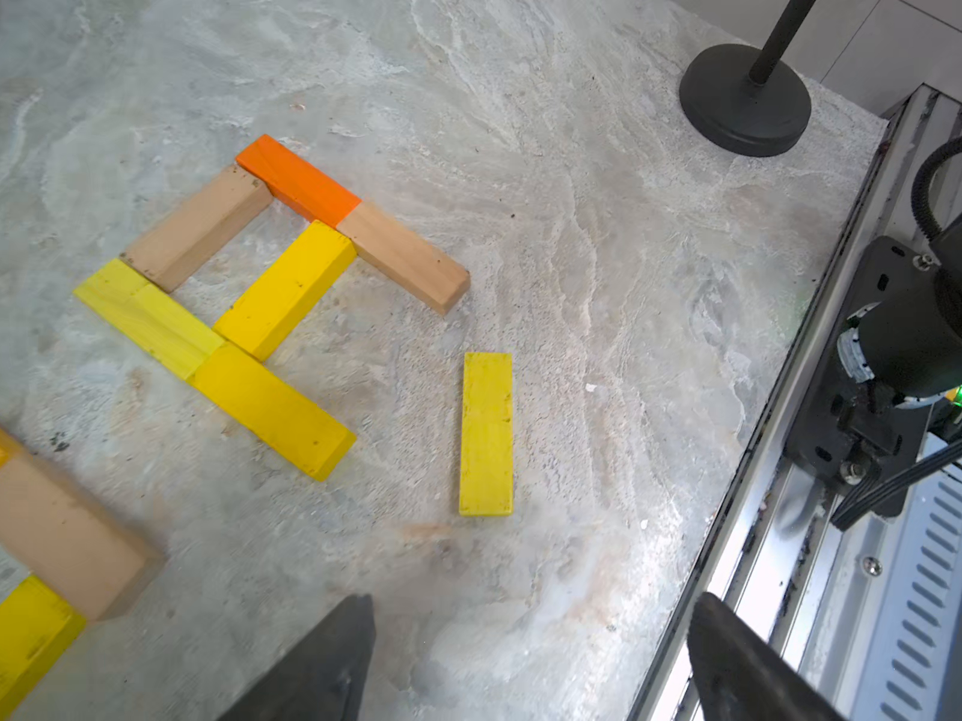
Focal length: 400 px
Q1. With depth held fixed, what translation aligns the gripper with the yellow bar at [116, 291]? A rough figure will do. Answer in a sentence.
A1. Move 0.24 metres left and 0.02 metres up to align with the yellow bar at [116, 291].

Q2. how far ahead of the gripper tips is the orange block at [301, 186] along its axis
A rough figure will do. Tell me briefly.
A2. About 0.23 metres, forward only.

Q3. How far off are the gripper fingertips from the yellow building block at [241, 386]? A rough figure will do. Tell me briefly.
A3. Looks like 0.21 metres.

Q4. Side of the orange block at [301, 186] with respect to the end effector: left or right? Answer in a sentence.
A4. Pretty sure it's left.

Q5. How far must the jaws travel forward to reach the level of the yellow bar at [116, 291]? A rough figure will do. Tell me briefly.
A5. Roughly 0.17 metres.

